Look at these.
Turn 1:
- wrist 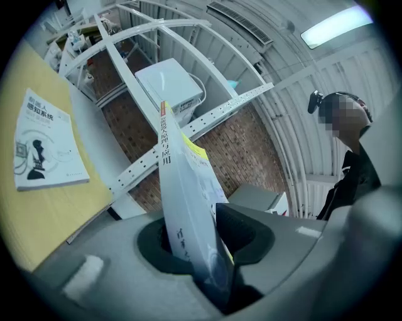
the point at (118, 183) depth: 11 inches
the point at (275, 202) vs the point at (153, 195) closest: The point at (275, 202)
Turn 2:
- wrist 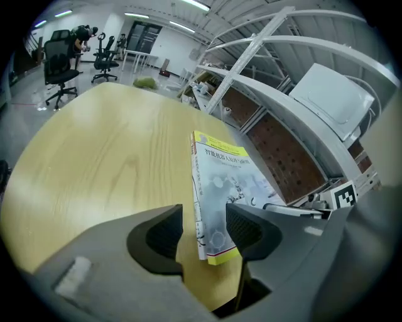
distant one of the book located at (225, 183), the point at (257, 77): The point at (257, 77)
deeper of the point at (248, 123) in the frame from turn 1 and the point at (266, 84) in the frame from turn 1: The point at (248, 123) in the frame from turn 1
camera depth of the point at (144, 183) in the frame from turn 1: 35 inches
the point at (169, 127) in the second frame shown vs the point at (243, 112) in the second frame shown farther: The point at (243, 112) in the second frame shown
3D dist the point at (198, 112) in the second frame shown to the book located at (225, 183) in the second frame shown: 13 inches
